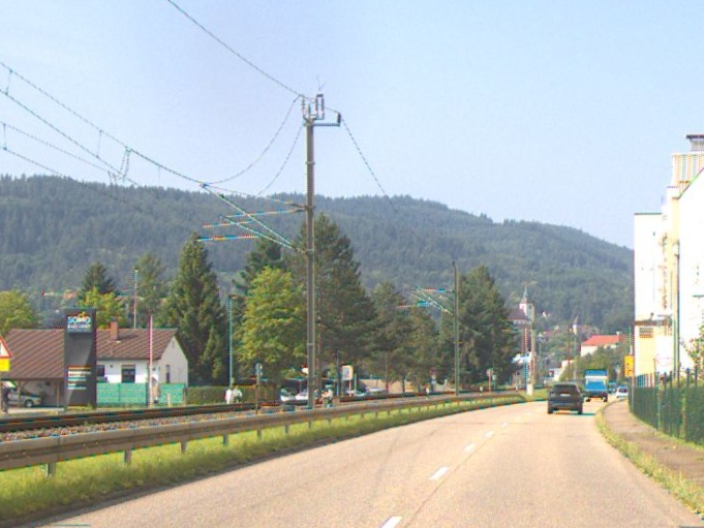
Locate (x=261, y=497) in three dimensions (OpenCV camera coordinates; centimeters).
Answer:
(-121, 298, 2245)

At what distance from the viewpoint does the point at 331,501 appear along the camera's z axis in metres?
21.6

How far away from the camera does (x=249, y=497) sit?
73.7ft

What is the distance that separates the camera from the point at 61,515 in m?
18.8

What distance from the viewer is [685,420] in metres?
42.3

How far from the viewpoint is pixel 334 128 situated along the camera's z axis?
64.4 metres

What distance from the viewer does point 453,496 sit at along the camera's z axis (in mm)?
23110

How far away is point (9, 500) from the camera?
1783 cm

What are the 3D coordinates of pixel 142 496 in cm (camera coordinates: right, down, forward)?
(-276, 294, 2238)

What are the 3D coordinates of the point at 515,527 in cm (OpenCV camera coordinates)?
(179, 277, 1825)

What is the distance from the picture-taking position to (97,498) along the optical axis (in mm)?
20426

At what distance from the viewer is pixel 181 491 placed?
23.7 metres
